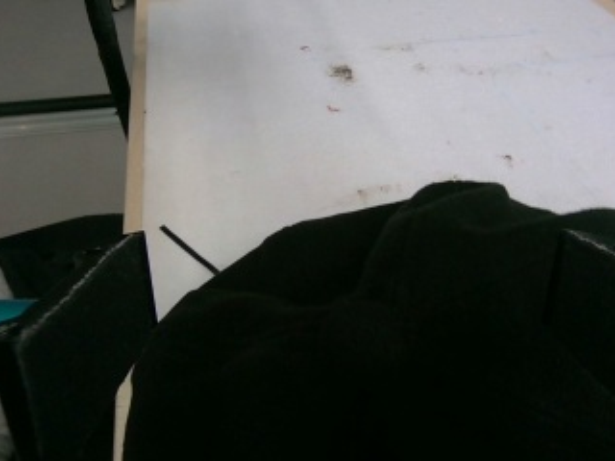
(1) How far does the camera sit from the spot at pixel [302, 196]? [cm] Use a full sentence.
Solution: The distance between the lens and the spot at pixel [302, 196] is 27.2 centimeters.
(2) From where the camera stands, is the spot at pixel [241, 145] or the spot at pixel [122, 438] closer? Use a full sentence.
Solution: Of the spot at pixel [241, 145] and the spot at pixel [122, 438], nearest the camera position is the spot at pixel [122, 438].
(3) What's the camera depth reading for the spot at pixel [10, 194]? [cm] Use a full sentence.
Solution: The distance from the camera to the spot at pixel [10, 194] comes out to 111.3 centimeters.
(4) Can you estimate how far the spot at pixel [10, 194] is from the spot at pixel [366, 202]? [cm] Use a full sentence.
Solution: The 3D distance between the spot at pixel [366, 202] and the spot at pixel [10, 194] comes to 119.2 centimeters.
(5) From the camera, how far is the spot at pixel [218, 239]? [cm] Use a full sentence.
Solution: The distance from the camera to the spot at pixel [218, 239] is 24.9 centimeters.
